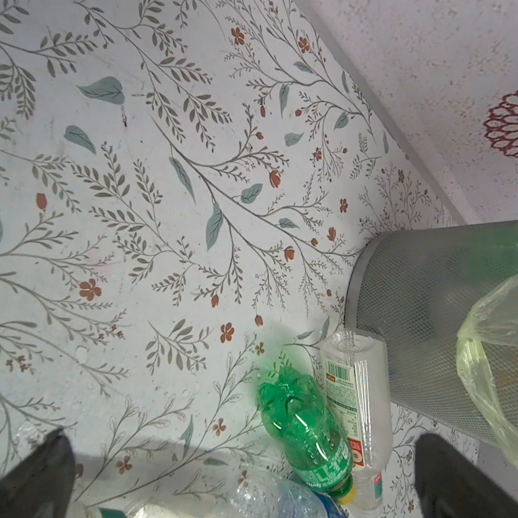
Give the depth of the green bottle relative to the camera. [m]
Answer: About 0.320m.
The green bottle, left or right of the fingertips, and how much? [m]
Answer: Right: 0.047m.
